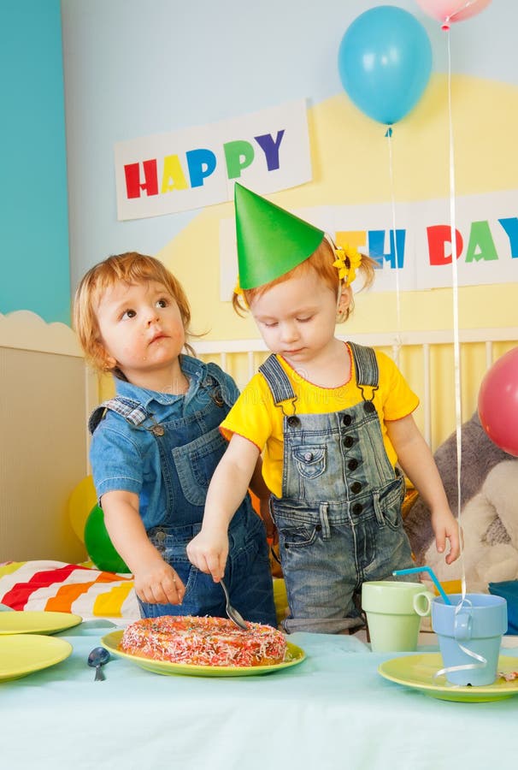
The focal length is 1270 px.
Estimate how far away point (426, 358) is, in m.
2.982
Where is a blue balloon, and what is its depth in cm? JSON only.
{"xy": [385, 62], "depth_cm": 281.9}
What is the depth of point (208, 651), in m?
1.322
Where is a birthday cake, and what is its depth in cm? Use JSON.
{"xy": [203, 641], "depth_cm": 133.4}
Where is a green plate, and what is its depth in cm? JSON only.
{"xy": [200, 670], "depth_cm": 130.2}
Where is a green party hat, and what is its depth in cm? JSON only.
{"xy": [269, 239], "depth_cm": 169.3}
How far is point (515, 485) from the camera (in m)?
2.474
